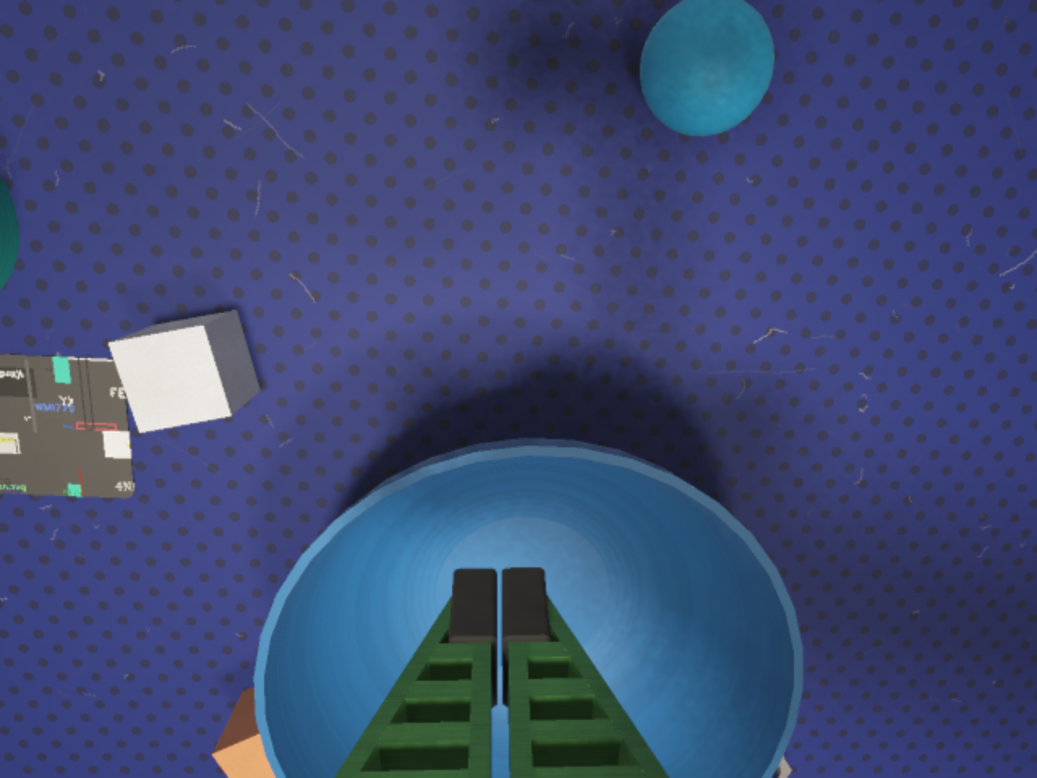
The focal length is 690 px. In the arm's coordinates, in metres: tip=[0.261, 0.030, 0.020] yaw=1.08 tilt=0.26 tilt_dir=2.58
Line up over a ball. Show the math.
Ball: at (707, 65)
Spot straight below the gripper: (493, 457)
Offset right in the image: about 0.061 m
Offset up in the image: about 0.108 m
Image right, in the arm's axes = (cos(yaw), sin(yaw)) = (cos(1.08), sin(1.08)) = (0.471, 0.882)
Image up, in the arm's axes = (-sin(yaw), cos(yaw)) = (-0.882, 0.471)
Move = offset right * image right + offset up * image up = 0.061 * (0.471, 0.882) + 0.108 * (-0.882, 0.471) = (-0.067, 0.105) m
Goal = tip + move = (0.261, 0.030) + (-0.067, 0.105) = (0.194, 0.135) m
Length of the move = sqrt((-0.067)^2 + 0.105^2) = 0.125 m
Lined up to begin with (within 0.02 m)? 0.125 >= 0.02, so no
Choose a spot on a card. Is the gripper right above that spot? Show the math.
Card: at (64, 427)
Spot straight below the gripper: (493, 457)
Offset right in the image: about -0.157 m
Offset up in the image: about -0.009 m (measured in the arm's xy plane; from this camera angle, the point appears above the landing spot)
Image right, in the arm's axes = (cos(yaw), sin(yaw)) = (cos(1.08), sin(1.08)) = (0.471, 0.882)
Image up, in the arm's axes = (-sin(yaw), cos(yaw)) = (-0.882, 0.471)
Move = offset right * image right + offset up * image up = -0.157 * (0.471, 0.882) + (-0.009) * (-0.882, 0.471) = (-0.066, -0.143) m
Goal = tip + move = (0.261, 0.030) + (-0.066, -0.143) = (0.195, -0.113) m
Length of the move = sqrt((-0.066)^2 + (-0.143)^2) = 0.157 m
Lined up (within 0.02 m)? 0.157 >= 0.02, so no
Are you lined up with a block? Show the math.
Block: at (185, 370)
Spot straight below the gripper: (493, 457)
Offset right in the image: about -0.098 m
Offset up in the image: about 0.019 m
Image right, in the arm's axes = (cos(yaw), sin(yaw)) = (cos(1.08), sin(1.08)) = (0.471, 0.882)
Image up, in the arm's axes = (-sin(yaw), cos(yaw)) = (-0.882, 0.471)
Move = offset right * image right + offset up * image up = -0.098 * (0.471, 0.882) + 0.019 * (-0.882, 0.471) = (-0.063, -0.077) m
Goal = tip + move = (0.261, 0.030) + (-0.063, -0.077) = (0.198, -0.047) m
Length of the move = sqrt((-0.063)^2 + (-0.077)^2) = 0.099 m
Lined up (within 0.02 m)? 0.099 >= 0.02, so no
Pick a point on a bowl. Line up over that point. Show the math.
Bowl: at (610, 576)
Spot straight below the gripper: (493, 457)
Offset right in the image: about 0.047 m
Offset up in the image: about -0.075 m
Image right, in the arm's axes = (cos(yaw), sin(yaw)) = (cos(1.08), sin(1.08)) = (0.471, 0.882)
Image up, in the arm's axes = (-sin(yaw), cos(yaw)) = (-0.882, 0.471)
Move = offset right * image right + offset up * image up = 0.047 * (0.471, 0.882) + (-0.075) * (-0.882, 0.471) = (0.088, 0.006) m
Goal = tip + move = (0.261, 0.030) + (0.088, 0.006) = (0.349, 0.036) m
Length of the move = sqrt(0.088^2 + 0.006^2) = 0.088 m
Lined up to begin with (within 0.02 m)? 0.088 >= 0.02, so no
